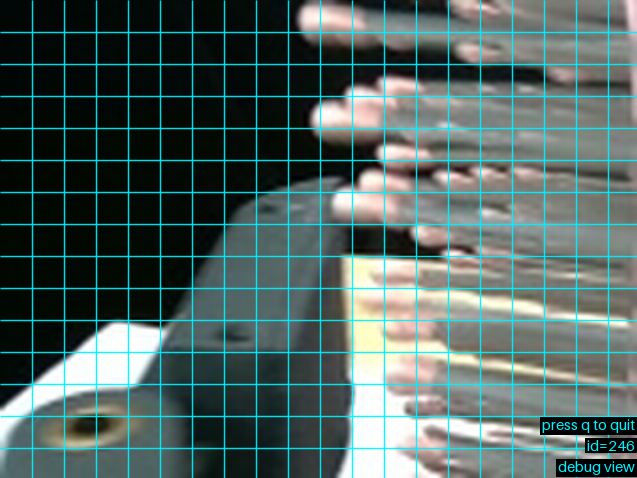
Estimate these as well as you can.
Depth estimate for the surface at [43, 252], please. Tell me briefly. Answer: Approximately 1.23 m.
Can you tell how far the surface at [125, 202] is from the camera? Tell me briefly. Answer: Estimated at 1.29 m.
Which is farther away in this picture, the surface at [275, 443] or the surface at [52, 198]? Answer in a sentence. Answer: That would be the surface at [52, 198].
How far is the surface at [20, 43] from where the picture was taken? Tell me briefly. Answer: Somewhere near 1.20 m.
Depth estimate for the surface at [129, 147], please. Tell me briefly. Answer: Roughly 1.29 m from the viewpoint.
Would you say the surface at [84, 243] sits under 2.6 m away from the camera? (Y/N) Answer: Y
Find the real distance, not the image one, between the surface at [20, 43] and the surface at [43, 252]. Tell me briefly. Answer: 0.24 m
